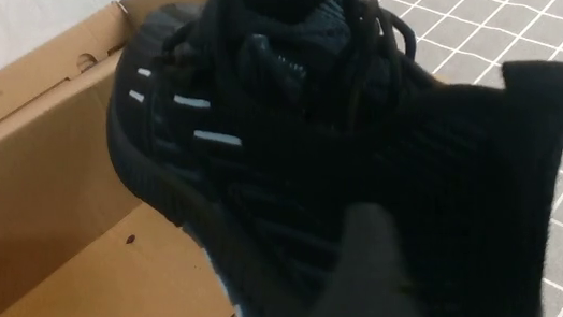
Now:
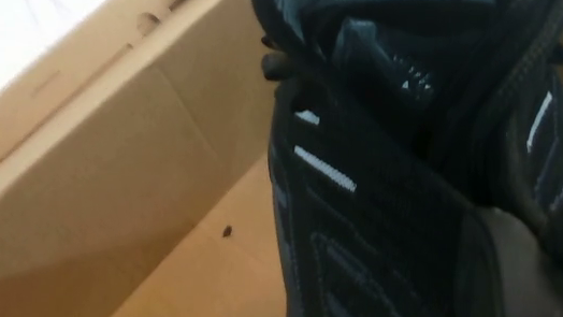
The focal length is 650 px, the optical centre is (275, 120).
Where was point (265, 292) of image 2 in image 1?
[156, 289]
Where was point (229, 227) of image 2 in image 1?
[133, 236]
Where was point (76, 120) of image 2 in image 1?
[21, 125]
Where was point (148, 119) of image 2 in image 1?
[80, 133]
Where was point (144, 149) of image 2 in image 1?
[72, 158]
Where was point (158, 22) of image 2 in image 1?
[96, 62]
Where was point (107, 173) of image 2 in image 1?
[39, 172]
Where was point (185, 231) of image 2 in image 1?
[95, 235]
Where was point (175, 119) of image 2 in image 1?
[102, 137]
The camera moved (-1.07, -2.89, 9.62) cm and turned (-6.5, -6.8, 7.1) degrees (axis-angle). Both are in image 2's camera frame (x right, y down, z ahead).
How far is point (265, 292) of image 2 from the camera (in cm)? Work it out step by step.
Same point in image 1: (156, 289)
Lens distortion: small
With the camera's turn undone = (156, 289) rotated by (6.5, 6.8, -7.1) degrees = (253, 219)
Shift in y = 219 − 292 = -73 px
Pixels from centre = 219 − 120 = 99 px
Depth = (focal length × move down − pixels from centre × move ahead) / shift = (650 × (-2.89) − 99 × 9.62) / (-73) = (-1878.5 − 952.38) / (-73) = -2830.88 / (-73) = 38.8 cm
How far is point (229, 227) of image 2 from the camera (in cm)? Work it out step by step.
Same point in image 1: (133, 236)
Lens distortion: small
With the camera's turn undone = (133, 236) rotated by (6.5, 6.8, -7.1) degrees = (224, 171)
Shift in y = 171 − 227 = -56 px
Pixels from centre = 171 − 120 = 51 px
Depth = (focal length × move down − pixels from centre × move ahead) / shift = (650 × (-2.89) − 51 × 9.62) / (-56) = (-1878.5 − 490.62) / (-56) = -2369.12 / (-56) = 42.3 cm
